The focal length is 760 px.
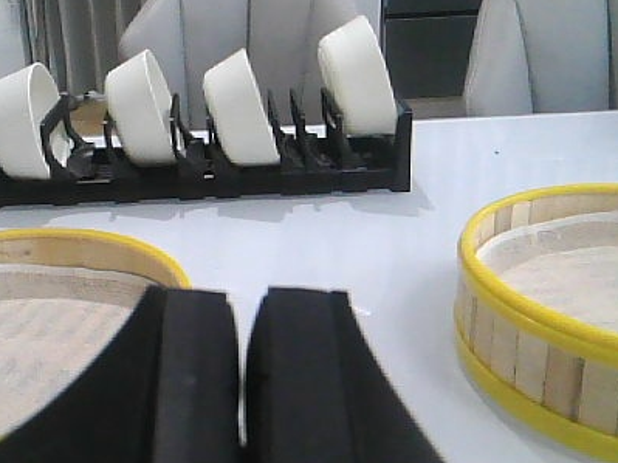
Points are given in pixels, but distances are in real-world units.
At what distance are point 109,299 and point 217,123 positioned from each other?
0.802 ft

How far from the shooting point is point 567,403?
0.393 meters

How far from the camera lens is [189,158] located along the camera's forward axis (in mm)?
713

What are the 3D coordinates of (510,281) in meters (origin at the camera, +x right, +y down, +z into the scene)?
(0.126, 0.030, 0.495)

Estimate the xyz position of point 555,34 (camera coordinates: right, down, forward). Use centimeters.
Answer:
(34.1, -27.4, 107.6)

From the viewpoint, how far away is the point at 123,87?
682 mm

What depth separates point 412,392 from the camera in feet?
1.443

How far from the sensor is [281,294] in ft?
0.366

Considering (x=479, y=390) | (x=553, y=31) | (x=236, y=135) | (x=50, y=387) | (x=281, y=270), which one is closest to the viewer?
(x=50, y=387)

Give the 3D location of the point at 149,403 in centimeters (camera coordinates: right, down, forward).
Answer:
(-1.8, 1.9, 8.6)

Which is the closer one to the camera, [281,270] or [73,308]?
[73,308]

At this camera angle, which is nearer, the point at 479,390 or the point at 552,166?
the point at 479,390

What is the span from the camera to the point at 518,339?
40.5 centimetres

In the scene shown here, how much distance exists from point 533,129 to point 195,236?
45.0cm

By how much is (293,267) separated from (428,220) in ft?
0.460

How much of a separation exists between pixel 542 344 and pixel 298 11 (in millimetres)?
1177

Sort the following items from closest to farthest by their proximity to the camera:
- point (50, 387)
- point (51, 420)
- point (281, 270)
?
point (51, 420) < point (50, 387) < point (281, 270)

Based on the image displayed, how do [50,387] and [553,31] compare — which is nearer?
[50,387]

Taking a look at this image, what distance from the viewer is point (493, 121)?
0.922 m

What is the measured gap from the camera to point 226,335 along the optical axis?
0.102 metres

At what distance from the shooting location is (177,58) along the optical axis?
1468 millimetres

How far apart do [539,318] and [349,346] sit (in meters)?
0.308
